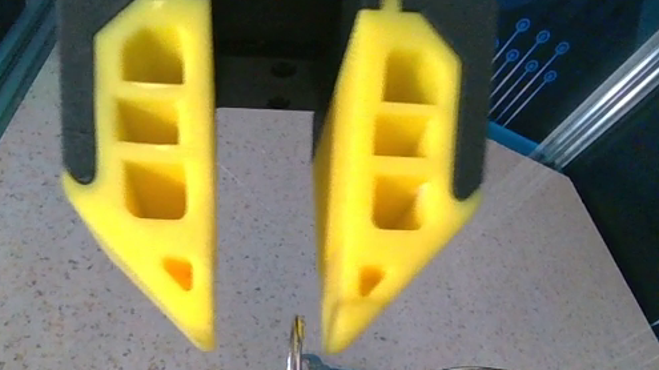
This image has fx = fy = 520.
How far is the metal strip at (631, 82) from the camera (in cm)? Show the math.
Actual size ≈ 5.3 cm
Edges: (619, 69), (644, 96)
Size in pixels = √((644 - 619)² + (96 - 69)²) = 37 px
Distance from the camera = focal length · actual size / size in pixels = 520 · 5.3 / 37 = 74.5 cm
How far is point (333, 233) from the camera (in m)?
0.103
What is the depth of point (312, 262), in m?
0.414
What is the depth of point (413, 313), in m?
0.432
